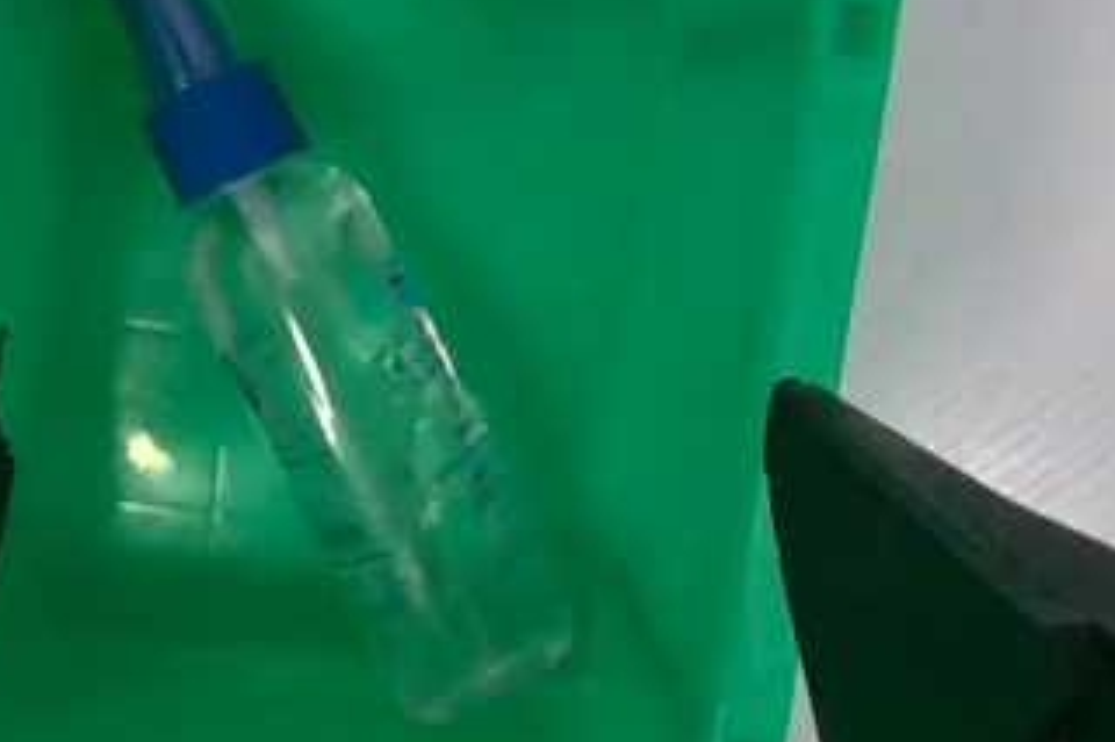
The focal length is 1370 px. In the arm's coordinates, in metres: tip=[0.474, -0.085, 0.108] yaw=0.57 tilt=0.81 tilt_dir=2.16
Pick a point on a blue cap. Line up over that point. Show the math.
Blue cap: pixel (221, 127)
Where the gripper would land: (406, 337)
Offset right in the picture ≈ -0.029 m
Offset up in the picture ≈ 0.033 m
Picture right, in the arm's axes = (cos(yaw), sin(yaw)) = (cos(0.57), sin(0.57)) = (0.842, 0.540)
Picture up, in the arm's axes = (-sin(yaw), cos(yaw)) = (-0.540, 0.842)
Move = offset right × picture right + offset up × picture up = -0.029 × (0.842, 0.540) + 0.033 × (-0.540, 0.842) = (-0.042, 0.012) m
Goal = tip + move = (0.474, -0.085) + (-0.042, 0.012) = (0.432, -0.073) m
Distance to move = √((-0.042)² + 0.012²) = 0.044 m
Lined up before moving (within 0.02 m)? 0.044 ≥ 0.02, so no
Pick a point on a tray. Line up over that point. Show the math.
Tray: pixel (796, 287)
Where the gripper would land: (406, 337)
Offset right in the picture ≈ 0.048 m
Offset up in the picture ≈ 0.013 m
Picture right, in the arm's axes = (cos(yaw), sin(yaw)) = (cos(0.57), sin(0.57)) = (0.842, 0.540)
Picture up, in the arm's axes = (-sin(yaw), cos(yaw)) = (-0.540, 0.842)
Move = offset right × picture right + offset up × picture up = 0.048 × (0.842, 0.540) + 0.013 × (-0.540, 0.842) = (0.033, 0.037) m
Goal = tip + move = (0.474, -0.085) + (0.033, 0.037) = (0.507, -0.048) m
Distance to move = √(0.033² + 0.037²) = 0.050 m
Lined up before moving (within 0.02 m)? 0.050 ≥ 0.02, so no
